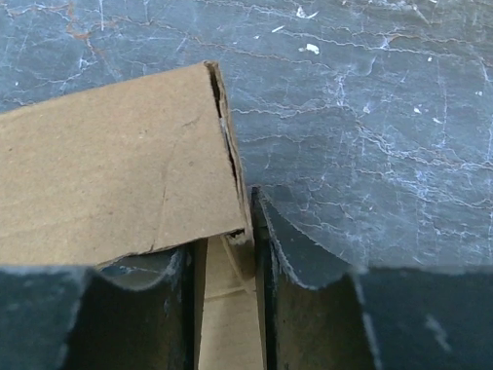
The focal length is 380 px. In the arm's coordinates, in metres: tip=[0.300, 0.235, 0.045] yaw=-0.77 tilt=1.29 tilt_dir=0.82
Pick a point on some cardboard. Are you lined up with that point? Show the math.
Cardboard: at (100, 174)
Where the gripper would land if lowered straight down: (228, 200)
Gap right in the image ≈ -0.028 m
Gap up in the image ≈ -0.009 m (measured parallel to the ground, though from here the point appears above the landing spot)
Image right, in the arm's axes = (cos(yaw), sin(yaw)) = (cos(-0.77), sin(-0.77)) = (0.718, -0.696)
Image up, in the arm's axes = (-sin(yaw), cos(yaw)) = (0.696, 0.718)
Move = gap right × image right + gap up × image up = -0.028 × (0.718, -0.696) + (-0.009) × (0.696, 0.718) = (-0.026, 0.013) m
Target = tip + move = (0.300, 0.235) + (-0.026, 0.013) = (0.274, 0.248) m
Distance to move = √((-0.026)² + 0.013²) = 0.029 m
Lined up (within 0.02 m)? 0.029 ≥ 0.02, so no
